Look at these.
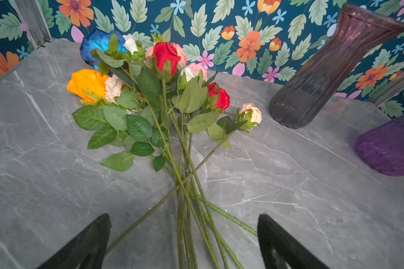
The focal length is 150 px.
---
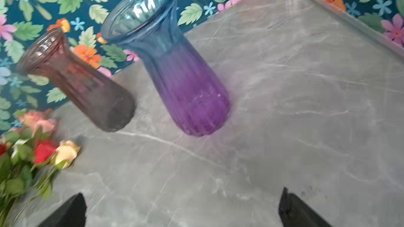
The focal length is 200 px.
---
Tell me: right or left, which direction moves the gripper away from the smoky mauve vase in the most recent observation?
right

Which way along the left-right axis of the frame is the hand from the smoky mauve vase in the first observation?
left

